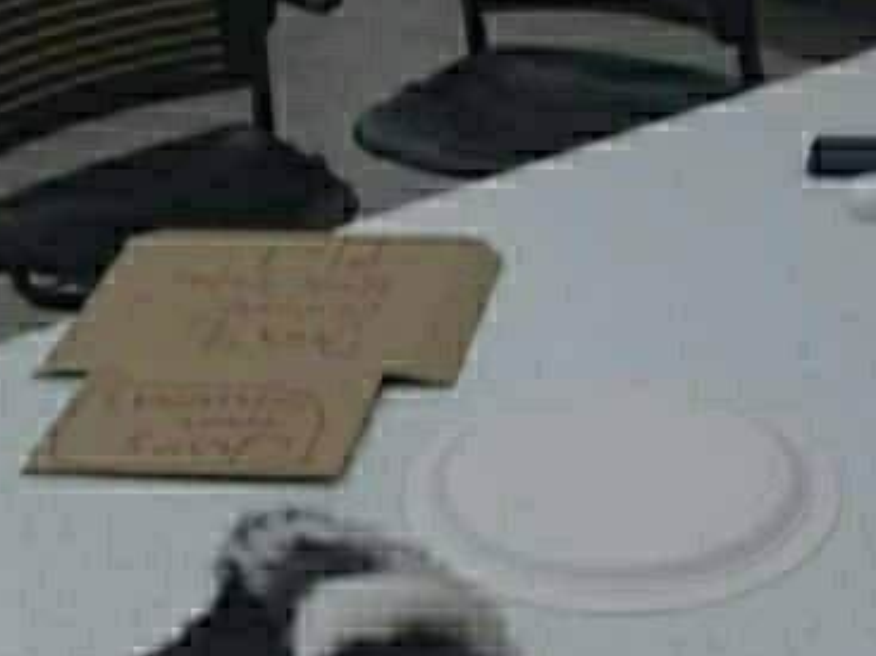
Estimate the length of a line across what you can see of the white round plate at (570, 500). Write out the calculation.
Real size: about 20.4 cm
Edges: (406, 500), (839, 500)
Size in the image = 839 - 406 = 433 px
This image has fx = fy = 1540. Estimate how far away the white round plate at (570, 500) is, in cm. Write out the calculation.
Distance from the camera = focal length * real size / size in the image = 1540 * 20.4 / 433 = 72.6 cm
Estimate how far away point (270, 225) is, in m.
1.741
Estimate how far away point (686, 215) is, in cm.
100.1
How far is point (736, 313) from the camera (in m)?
0.881
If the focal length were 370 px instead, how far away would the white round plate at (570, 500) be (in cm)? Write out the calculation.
Distance from the camera = focal length * real size / size in the image = 370 * 20.4 / 433 = 17.4 cm
